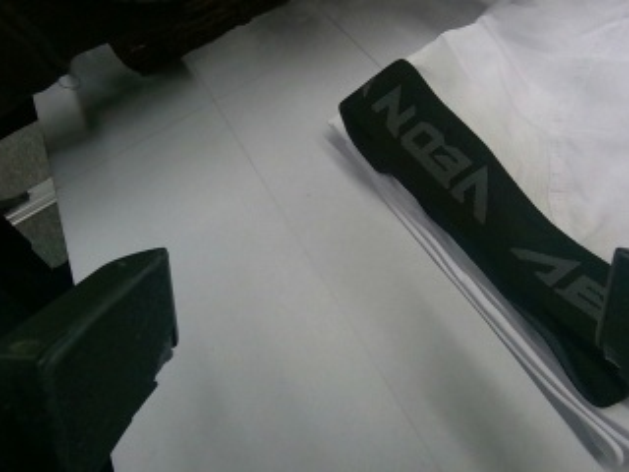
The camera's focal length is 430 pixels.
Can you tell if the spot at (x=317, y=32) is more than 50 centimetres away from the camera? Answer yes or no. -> No
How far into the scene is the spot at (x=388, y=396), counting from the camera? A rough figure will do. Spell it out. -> Sixteen centimetres
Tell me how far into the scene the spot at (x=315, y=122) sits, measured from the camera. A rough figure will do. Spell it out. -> Twenty-four centimetres
